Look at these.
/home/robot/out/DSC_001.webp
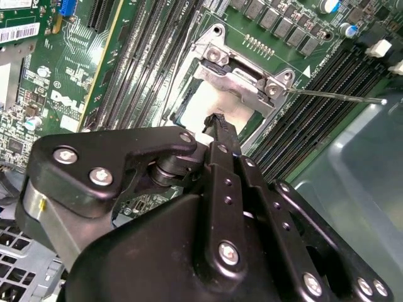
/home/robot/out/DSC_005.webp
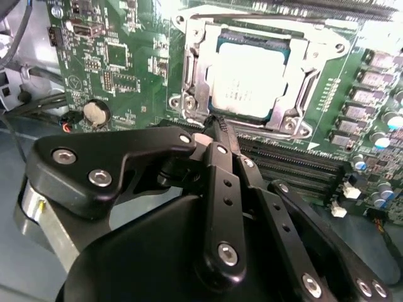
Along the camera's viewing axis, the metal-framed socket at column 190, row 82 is 16.8 cm out.
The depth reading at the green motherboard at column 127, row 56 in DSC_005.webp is 17.6 cm.
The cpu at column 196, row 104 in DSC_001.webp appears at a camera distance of 17.7 cm.
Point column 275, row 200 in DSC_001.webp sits 10.1 cm from the camera.
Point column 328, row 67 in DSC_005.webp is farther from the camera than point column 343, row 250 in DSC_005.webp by 5.4 cm.
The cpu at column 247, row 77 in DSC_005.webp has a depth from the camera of 15.5 cm.
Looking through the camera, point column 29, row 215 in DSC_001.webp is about 7.8 cm away.
